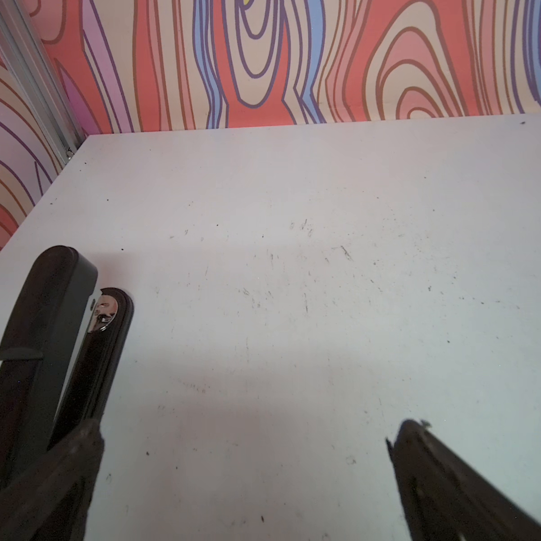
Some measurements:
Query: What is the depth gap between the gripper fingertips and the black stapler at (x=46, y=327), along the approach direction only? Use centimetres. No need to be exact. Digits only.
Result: 6
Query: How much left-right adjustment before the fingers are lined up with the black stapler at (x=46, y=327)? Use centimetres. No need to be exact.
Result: left by 10
